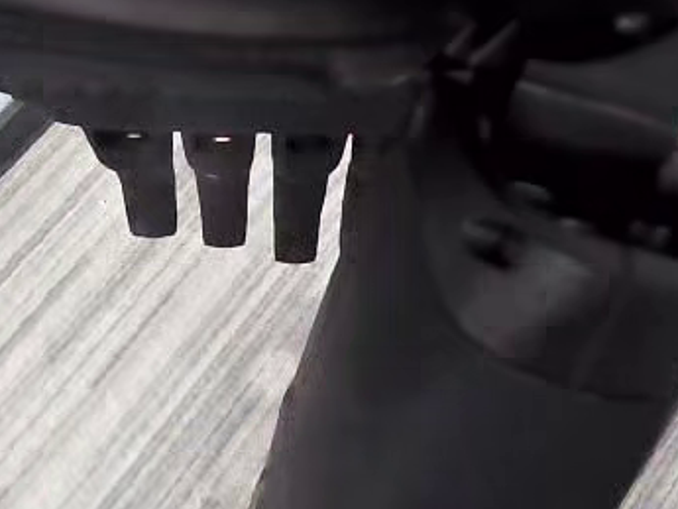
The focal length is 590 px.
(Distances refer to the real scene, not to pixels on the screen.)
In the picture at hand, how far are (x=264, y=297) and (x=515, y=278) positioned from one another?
626 millimetres

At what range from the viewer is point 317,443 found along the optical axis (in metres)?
0.083

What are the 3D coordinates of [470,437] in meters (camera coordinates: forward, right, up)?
(0.065, 0.014, -0.020)

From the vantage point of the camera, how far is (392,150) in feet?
0.224

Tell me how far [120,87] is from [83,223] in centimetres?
70.2

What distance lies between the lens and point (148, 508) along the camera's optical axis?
24.10 inches

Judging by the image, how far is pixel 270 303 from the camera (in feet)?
2.202

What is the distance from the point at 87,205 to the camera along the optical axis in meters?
0.712

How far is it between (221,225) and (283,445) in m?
0.118

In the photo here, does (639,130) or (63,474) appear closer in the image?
(639,130)

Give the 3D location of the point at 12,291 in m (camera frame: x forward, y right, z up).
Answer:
(0.683, -0.390, -0.045)

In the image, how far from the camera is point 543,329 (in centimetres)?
5.8

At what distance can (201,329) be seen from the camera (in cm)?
66.5

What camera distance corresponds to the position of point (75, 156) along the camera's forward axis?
73.2 cm

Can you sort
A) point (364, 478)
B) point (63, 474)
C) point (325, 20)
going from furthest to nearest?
point (63, 474) → point (364, 478) → point (325, 20)

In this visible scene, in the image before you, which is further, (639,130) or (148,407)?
(148,407)

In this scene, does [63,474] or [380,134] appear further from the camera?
[63,474]

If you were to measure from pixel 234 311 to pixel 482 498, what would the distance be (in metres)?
0.617

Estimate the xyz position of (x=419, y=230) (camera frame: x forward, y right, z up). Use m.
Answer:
(0.064, 0.008, 0.002)

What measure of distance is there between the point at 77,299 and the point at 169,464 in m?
0.221

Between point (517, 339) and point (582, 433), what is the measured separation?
0.043 feet

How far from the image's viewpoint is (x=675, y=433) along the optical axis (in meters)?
0.629

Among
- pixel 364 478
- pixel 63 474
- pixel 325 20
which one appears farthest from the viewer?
pixel 63 474
